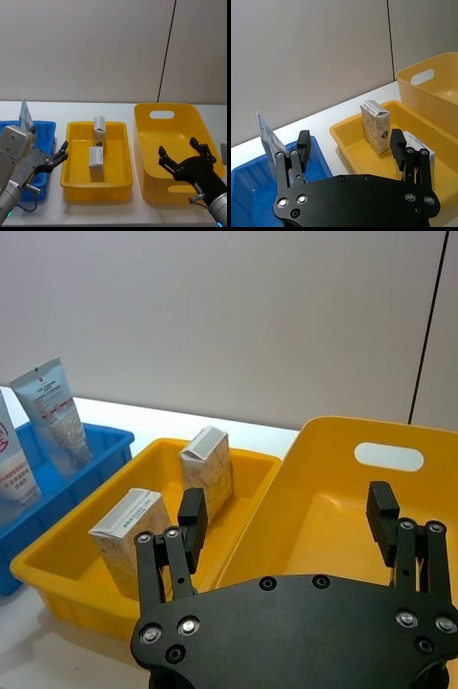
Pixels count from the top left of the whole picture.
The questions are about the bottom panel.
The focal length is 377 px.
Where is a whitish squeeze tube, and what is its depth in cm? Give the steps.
Position in the image: (56, 411)
Endpoints: (36, 431), (76, 408)
Apparent span = √((76 − 36)² + (431 − 408)²) = 46 px
Actual span ≈ 5.5 cm
Distance from the camera = focal length × actual span / apparent span = 377 × 5.5 / 46 = 45.1 cm
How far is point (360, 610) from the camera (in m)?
0.111
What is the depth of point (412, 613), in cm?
11.0
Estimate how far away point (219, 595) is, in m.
0.120
